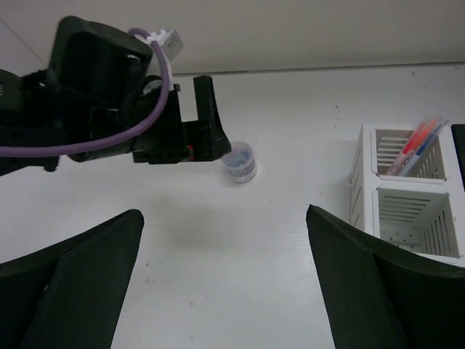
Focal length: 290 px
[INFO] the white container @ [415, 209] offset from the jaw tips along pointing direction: 117 millimeters.
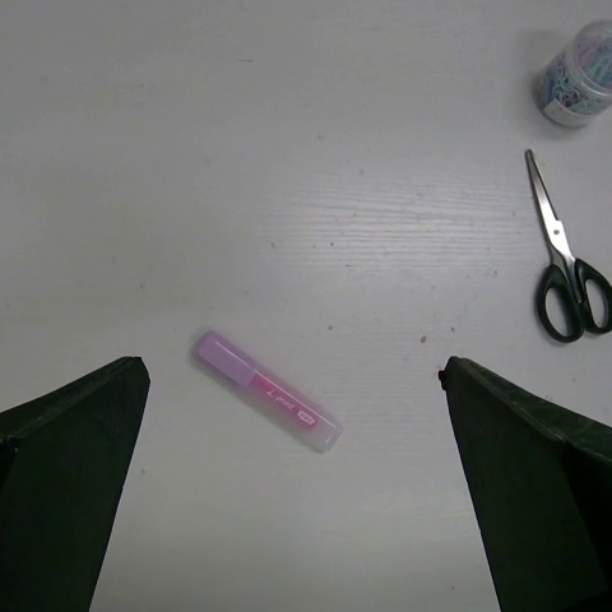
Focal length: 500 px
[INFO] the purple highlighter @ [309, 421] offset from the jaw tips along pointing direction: 79 millimeters.
